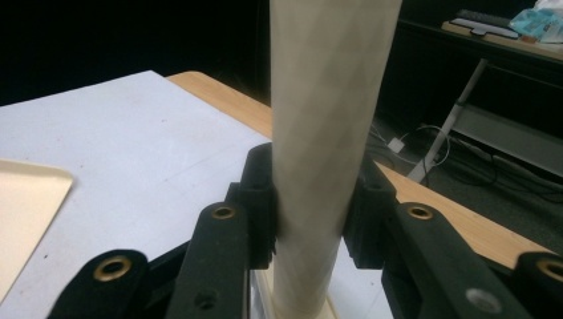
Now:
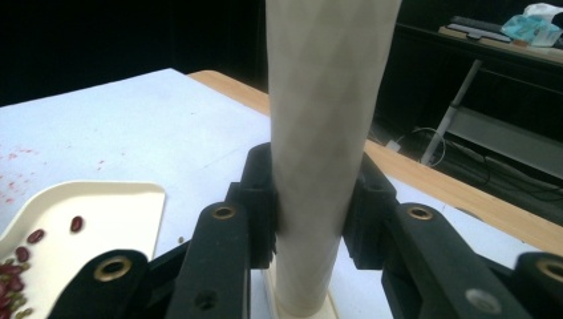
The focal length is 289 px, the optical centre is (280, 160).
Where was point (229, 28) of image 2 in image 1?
[227, 23]
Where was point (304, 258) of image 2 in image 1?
moved
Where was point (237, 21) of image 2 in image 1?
[235, 16]
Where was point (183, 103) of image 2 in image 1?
[157, 108]
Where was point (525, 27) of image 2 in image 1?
[534, 22]
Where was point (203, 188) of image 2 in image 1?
[159, 204]
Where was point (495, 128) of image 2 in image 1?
[503, 127]
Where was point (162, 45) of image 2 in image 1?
[158, 42]
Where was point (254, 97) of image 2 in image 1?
[234, 101]
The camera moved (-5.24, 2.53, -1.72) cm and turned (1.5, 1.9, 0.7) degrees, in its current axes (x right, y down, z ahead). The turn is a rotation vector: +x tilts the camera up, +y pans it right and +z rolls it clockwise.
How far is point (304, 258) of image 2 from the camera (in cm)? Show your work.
In image 1: it moved, so can't triangulate
Depth by eye ≈ 9.3 cm
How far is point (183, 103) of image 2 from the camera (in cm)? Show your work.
In image 1: (157, 108)
Lens distortion: small
With the camera's turn undone = (157, 108) rotated by (-1.5, -1.9, -0.7) degrees = (145, 117)
Shift in x = 145 - 183 = -38 px
Pixels from centre = 145 - 280 = -135 px
Depth = (focal length · move right - pixels from centre · move ahead) / shift = (289 · (-5.24) - (-135) · (-1.72)) / (-38) = (-1514.36 - 232.2) / (-38) = -1746.56 / (-38) = 46.0 cm
